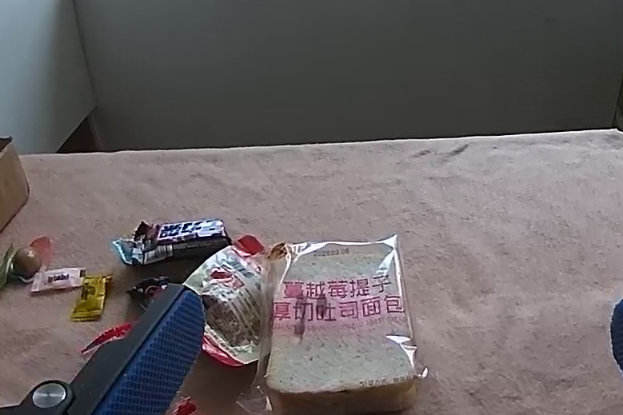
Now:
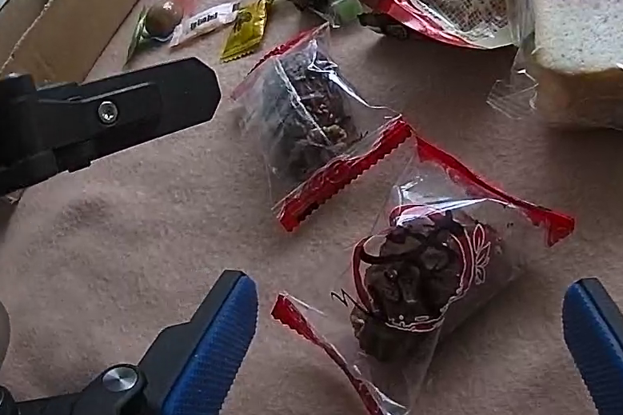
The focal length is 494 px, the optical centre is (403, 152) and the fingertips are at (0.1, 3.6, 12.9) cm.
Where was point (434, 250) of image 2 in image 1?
out of view
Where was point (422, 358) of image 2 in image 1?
out of view
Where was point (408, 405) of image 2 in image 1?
out of view
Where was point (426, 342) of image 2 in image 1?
out of view
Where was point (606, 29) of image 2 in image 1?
[310, 365]
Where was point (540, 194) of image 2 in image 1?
out of view
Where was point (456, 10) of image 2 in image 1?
[228, 332]
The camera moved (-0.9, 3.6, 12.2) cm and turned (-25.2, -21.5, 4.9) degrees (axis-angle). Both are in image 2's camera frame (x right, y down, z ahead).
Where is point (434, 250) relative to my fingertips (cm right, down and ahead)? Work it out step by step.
Match in image 1: out of view, so can't triangulate
Depth by eye ≈ 11.8 cm
Right of the camera = (x - centre x) · depth / focal length = (434 - 403) · 11.8 / 494 = 0.7 cm
Down from the camera = (y - centre y) · depth / focal length = (250 - 152) · 11.8 / 494 = 2.3 cm
From the fingertips = (right, down, depth) - fingertips = (0.7, 2.3, 11.8) - (0.1, 3.6, 12.9) = (0.6, -1.3, -1.1) cm
If I closed now, would that point be between the fingertips? maybe
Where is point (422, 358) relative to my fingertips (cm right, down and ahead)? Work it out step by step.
Match in image 1: out of view, so can't triangulate
Depth by eye ≈ 11.4 cm
Right of the camera ≈ 0.5 cm
Down from the camera ≈ 5.1 cm
From the fingertips = (right, down, depth) - fingertips = (0.5, 5.1, 11.4) - (0.1, 3.6, 12.9) = (0.4, 1.5, -1.5) cm
If I closed now, would that point be between the fingertips? yes
